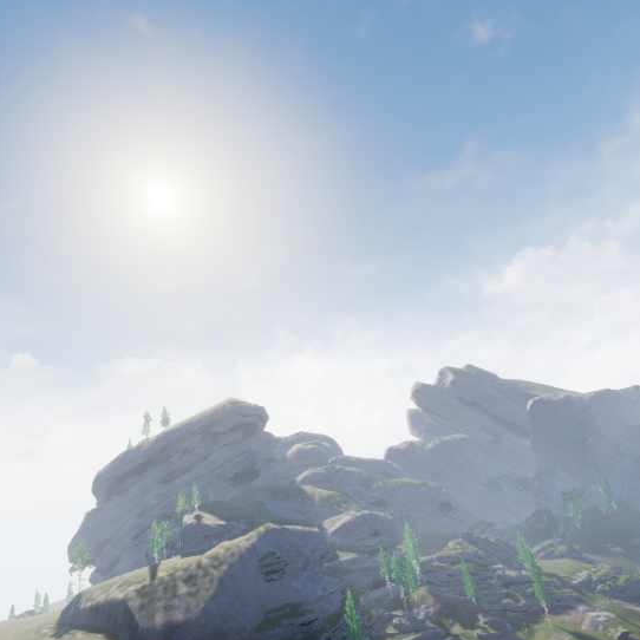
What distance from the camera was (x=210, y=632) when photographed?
8104 cm

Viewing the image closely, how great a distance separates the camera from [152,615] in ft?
270

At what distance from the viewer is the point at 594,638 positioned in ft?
251

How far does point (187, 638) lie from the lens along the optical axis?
258 feet

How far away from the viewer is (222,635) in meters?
81.4

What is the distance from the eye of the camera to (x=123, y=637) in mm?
79270
